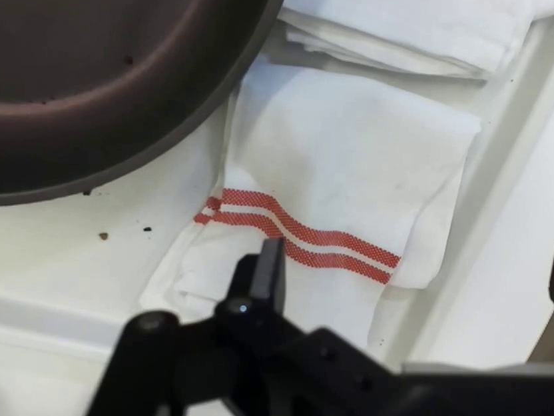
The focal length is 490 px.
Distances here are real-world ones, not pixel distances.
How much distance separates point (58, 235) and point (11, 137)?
0.217 feet

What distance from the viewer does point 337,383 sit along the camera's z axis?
84 mm

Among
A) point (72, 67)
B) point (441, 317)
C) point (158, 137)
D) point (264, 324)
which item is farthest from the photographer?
point (441, 317)

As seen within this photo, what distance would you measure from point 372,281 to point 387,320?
0.174 ft

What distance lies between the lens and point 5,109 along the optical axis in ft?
0.975

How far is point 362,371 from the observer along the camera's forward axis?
0.087 m

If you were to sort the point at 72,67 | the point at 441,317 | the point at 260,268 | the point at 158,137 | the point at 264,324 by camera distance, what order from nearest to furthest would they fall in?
the point at 264,324 < the point at 260,268 < the point at 158,137 < the point at 72,67 < the point at 441,317

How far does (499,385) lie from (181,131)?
19.7 cm

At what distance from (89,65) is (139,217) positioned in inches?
3.75

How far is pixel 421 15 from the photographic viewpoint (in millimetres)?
267

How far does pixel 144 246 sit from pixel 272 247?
0.657 feet

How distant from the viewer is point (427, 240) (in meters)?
0.318

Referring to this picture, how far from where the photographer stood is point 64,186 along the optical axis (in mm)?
254

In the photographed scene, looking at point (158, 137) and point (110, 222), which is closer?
point (158, 137)

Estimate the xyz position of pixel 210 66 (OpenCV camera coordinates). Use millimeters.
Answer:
(-35, -75, 264)

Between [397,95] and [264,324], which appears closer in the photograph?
[264,324]

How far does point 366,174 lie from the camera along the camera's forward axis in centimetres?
29.5

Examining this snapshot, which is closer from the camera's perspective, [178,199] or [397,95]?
[397,95]

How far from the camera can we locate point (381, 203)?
302mm

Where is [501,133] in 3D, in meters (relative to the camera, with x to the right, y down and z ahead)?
(0.144, -0.048, 0.302)

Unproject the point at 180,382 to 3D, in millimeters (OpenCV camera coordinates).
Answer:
(-20, 36, 104)

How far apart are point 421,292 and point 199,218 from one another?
0.165m

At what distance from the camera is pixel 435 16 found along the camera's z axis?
10.51 inches
